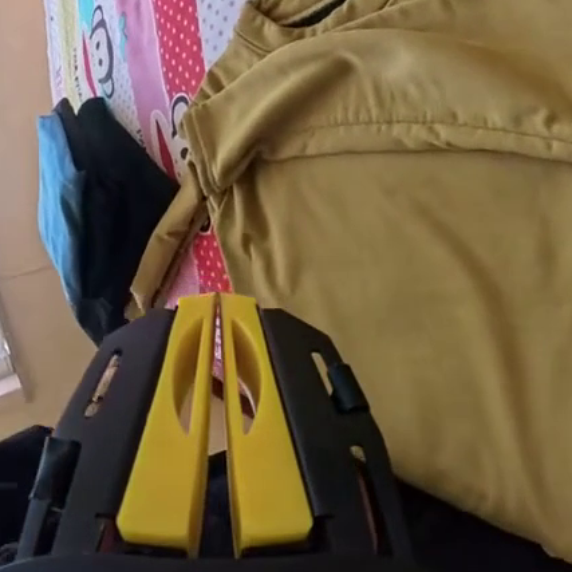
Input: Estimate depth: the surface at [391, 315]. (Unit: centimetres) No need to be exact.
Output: 32
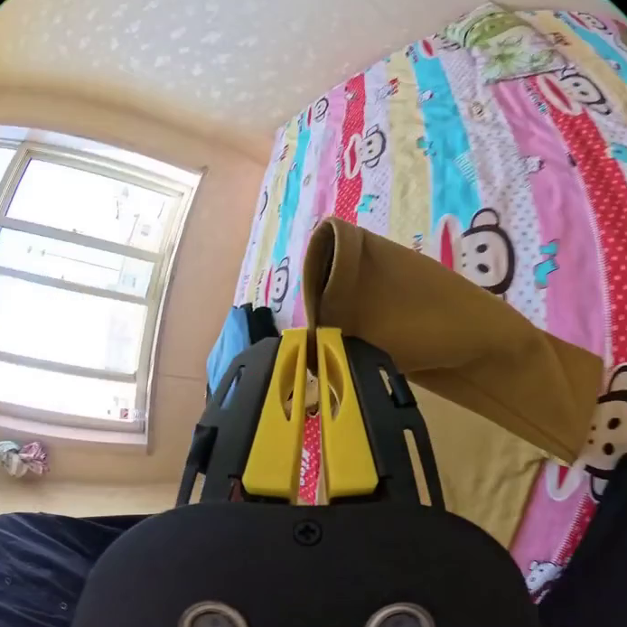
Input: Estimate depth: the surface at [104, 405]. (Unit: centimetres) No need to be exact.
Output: 111
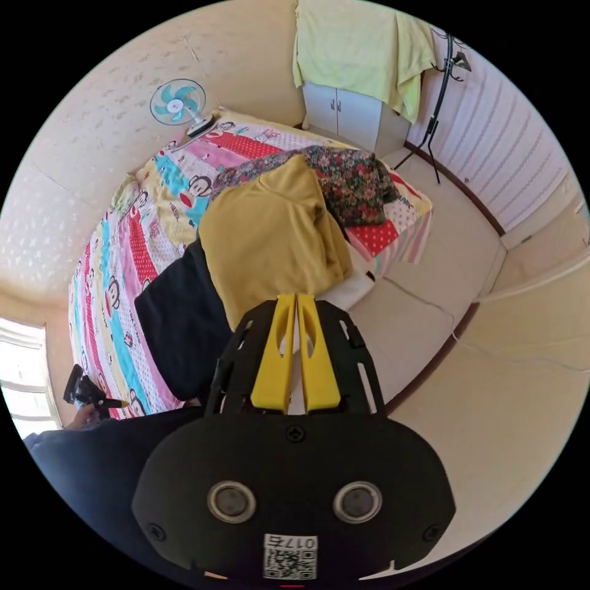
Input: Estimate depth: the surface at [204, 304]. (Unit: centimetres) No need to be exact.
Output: 34
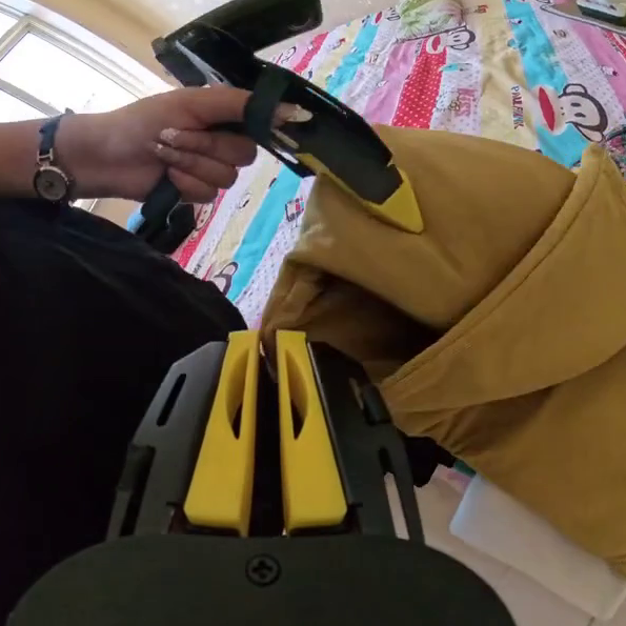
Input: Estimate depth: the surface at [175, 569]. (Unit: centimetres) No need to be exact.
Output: 4
